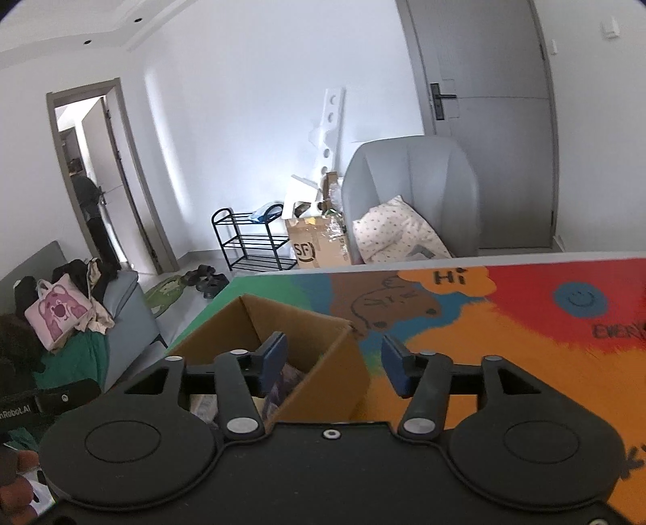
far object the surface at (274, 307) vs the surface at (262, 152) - the surface at (262, 152)
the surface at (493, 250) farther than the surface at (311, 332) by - 1.6 meters
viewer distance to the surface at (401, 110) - 1.7 meters
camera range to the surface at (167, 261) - 2.7 meters
